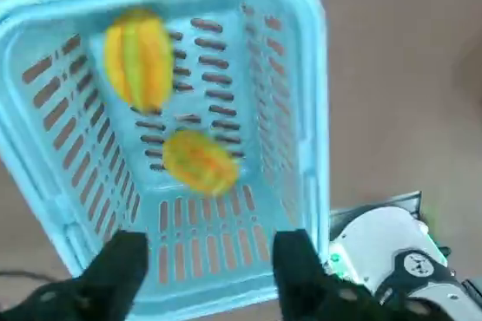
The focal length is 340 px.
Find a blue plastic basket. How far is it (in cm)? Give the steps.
Location: (301, 42)
Endpoints: (8, 169), (328, 111)
Apparent size = sqrt((328 - 8)**2 + (169 - 111)**2) = 325 px
Actual size ~ 23.8 cm
Distance = focal length * actual size / apparent size = 340 * 23.8 / 325 = 24.9 cm
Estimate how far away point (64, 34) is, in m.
0.309
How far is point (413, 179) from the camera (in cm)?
55.4
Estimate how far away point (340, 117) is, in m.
0.474
